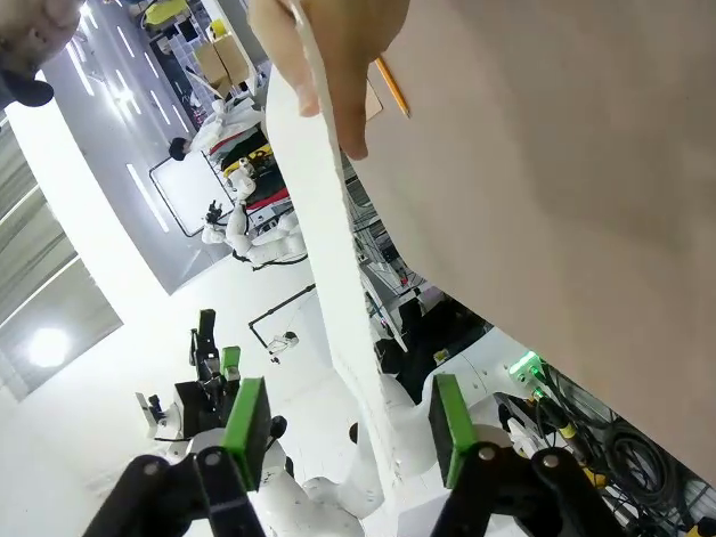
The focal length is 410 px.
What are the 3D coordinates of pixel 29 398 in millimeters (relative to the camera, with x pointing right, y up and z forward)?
(-3916, -1513, 3629)

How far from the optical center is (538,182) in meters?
0.286

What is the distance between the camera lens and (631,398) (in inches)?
11.73

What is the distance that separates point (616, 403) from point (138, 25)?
7.709 meters

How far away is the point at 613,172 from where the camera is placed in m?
0.204

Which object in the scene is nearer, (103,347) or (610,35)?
(610,35)

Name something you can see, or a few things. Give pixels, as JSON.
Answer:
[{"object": "paper", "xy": [334, 259]}]

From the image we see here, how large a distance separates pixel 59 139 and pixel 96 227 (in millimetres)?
1080

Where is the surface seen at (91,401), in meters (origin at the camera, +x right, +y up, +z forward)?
(-3.089, -1.526, 3.933)

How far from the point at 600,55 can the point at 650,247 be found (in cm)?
11.6

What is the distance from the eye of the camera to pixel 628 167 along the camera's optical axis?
19.0cm

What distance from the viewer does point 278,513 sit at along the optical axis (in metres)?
0.750

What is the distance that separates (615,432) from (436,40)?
0.679 metres

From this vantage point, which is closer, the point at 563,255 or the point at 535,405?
the point at 563,255

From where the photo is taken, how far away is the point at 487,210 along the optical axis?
39.5cm

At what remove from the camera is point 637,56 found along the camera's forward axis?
0.142 meters

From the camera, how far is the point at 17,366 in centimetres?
382.2

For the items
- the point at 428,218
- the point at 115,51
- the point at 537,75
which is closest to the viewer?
the point at 537,75
